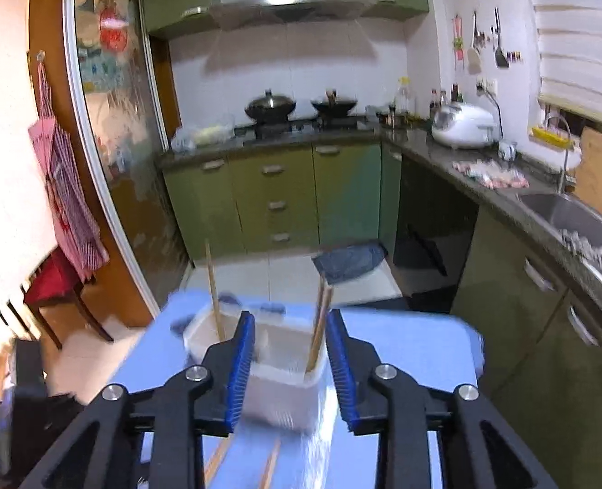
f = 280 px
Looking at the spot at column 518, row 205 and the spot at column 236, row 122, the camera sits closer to the spot at column 518, row 205.
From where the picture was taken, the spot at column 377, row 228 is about 1.8m away.
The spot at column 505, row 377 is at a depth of 0.6m.
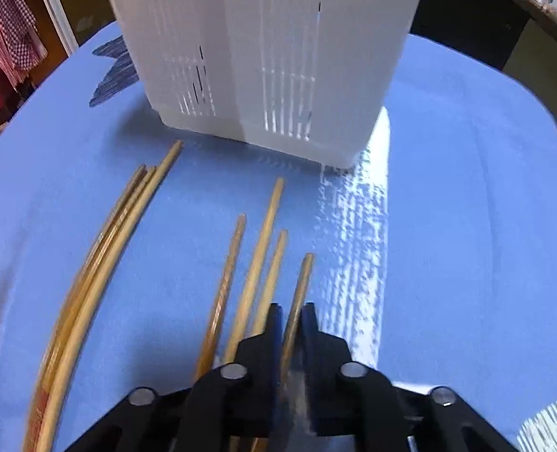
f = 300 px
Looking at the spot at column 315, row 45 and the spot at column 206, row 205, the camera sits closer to the spot at column 315, row 45.
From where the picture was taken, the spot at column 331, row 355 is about 0.1m away.
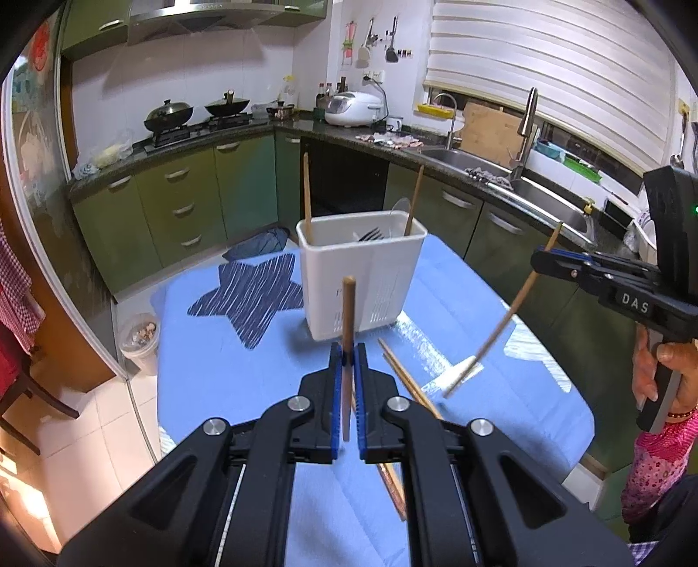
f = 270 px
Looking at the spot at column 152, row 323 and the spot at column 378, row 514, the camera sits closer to the spot at column 378, row 514.
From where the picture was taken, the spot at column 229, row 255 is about 1.7m away.
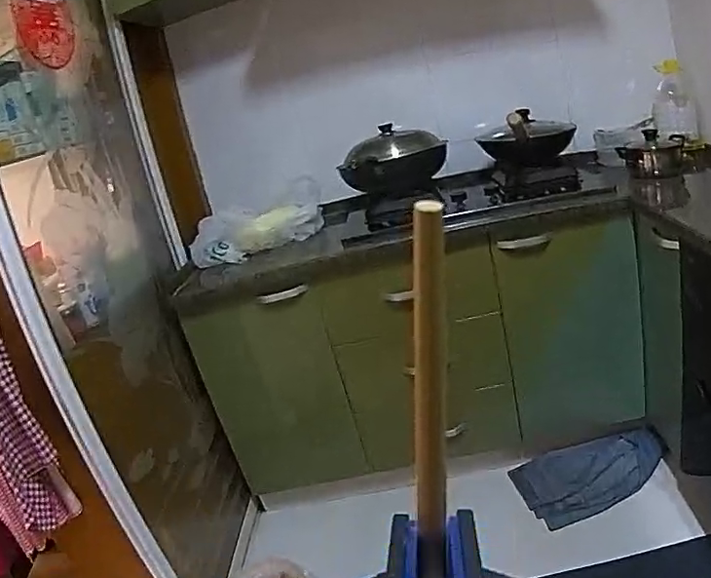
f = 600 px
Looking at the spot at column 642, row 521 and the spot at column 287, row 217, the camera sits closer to the spot at column 642, row 521.
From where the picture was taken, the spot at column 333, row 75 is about 2.0m away.
